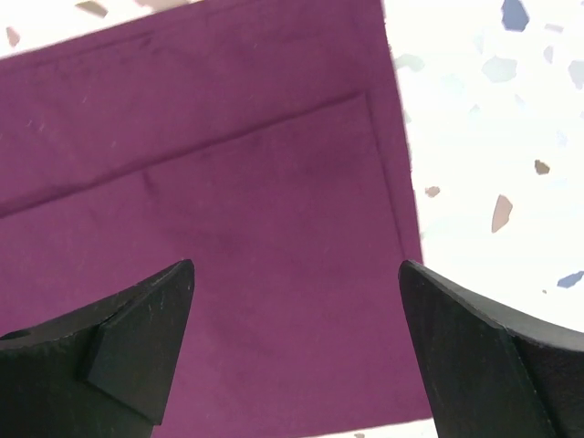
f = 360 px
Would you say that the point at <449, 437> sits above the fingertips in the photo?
no

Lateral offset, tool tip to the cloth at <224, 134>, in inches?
left by 1.7 inches

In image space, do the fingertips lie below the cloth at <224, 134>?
yes

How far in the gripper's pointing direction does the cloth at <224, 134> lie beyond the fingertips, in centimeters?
9.8 centimeters

